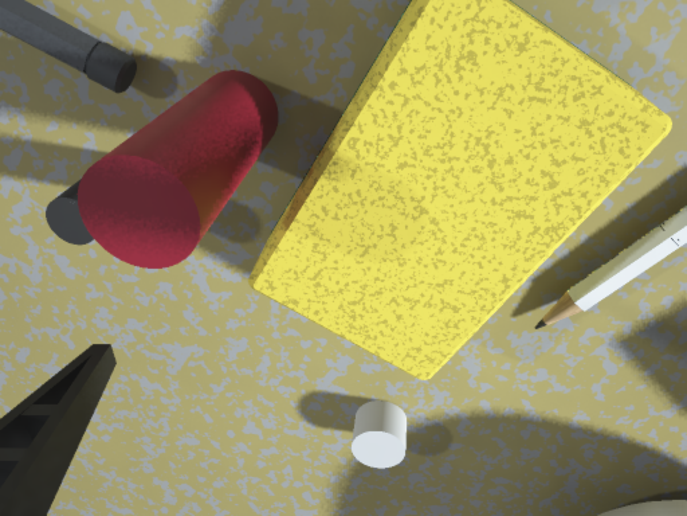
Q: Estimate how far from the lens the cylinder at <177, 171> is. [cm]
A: 10.1 centimetres.
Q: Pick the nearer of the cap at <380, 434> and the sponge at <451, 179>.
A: That would be the sponge.
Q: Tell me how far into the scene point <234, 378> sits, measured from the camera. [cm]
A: Around 21.5 centimetres.
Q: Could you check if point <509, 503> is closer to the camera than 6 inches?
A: no
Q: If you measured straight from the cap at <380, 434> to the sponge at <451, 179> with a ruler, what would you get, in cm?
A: About 10.7 centimetres.
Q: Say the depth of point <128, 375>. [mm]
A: Looks like 221 millimetres.
